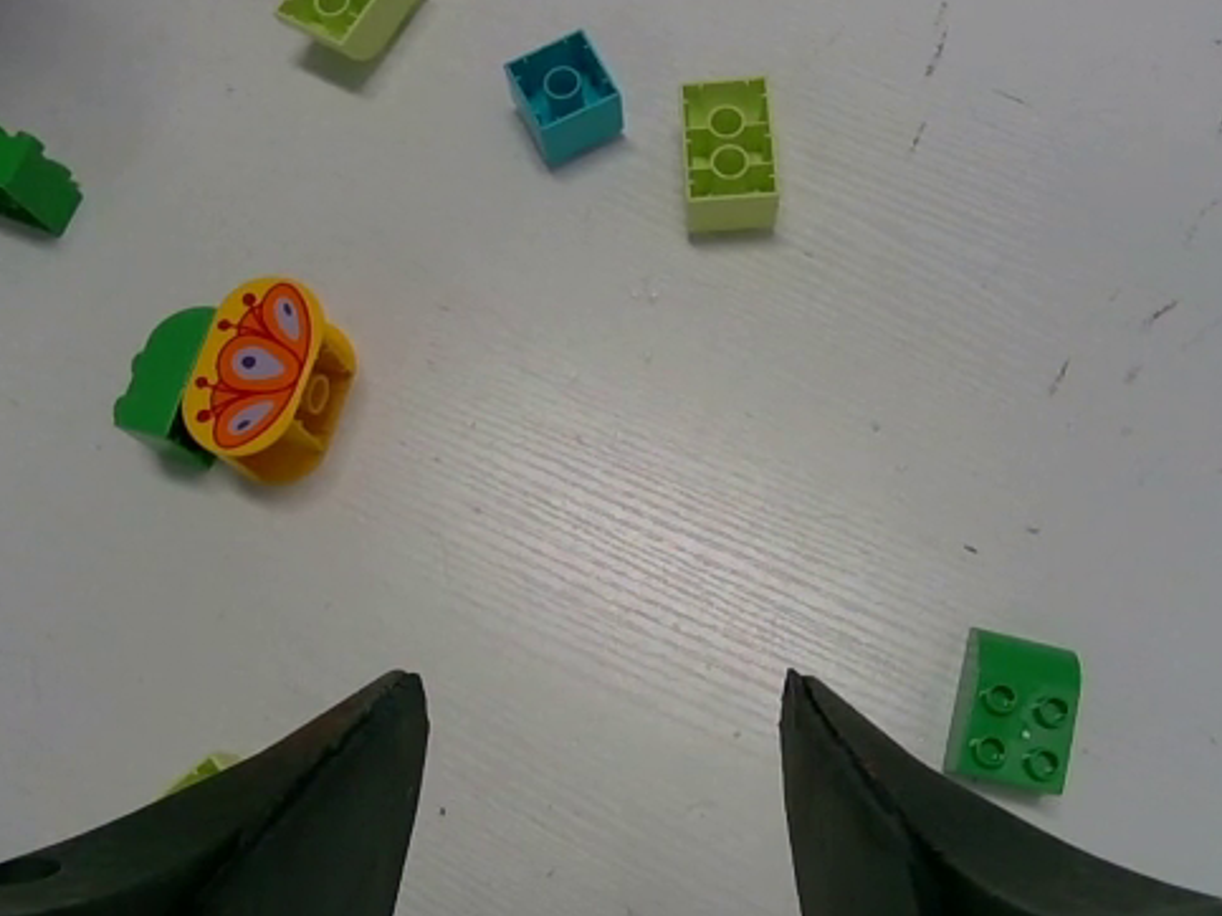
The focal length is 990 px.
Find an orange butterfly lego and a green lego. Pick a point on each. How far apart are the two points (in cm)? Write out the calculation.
Orange butterfly lego: pixel (264, 355), depth: about 32.2 cm
Green lego: pixel (1010, 737), depth: about 29.6 cm
Offset in the image plane: about 26.3 cm
Depth offset = 32.2 - 29.6 = 2.6 cm
Total distance = sqrt(offset in the image plane^2 + depth offset^2) = sqrt(26.3^2 + 2.6^2) = 26.4 cm
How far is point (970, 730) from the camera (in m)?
0.299
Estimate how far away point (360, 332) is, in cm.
35.6
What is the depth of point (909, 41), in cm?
36.9
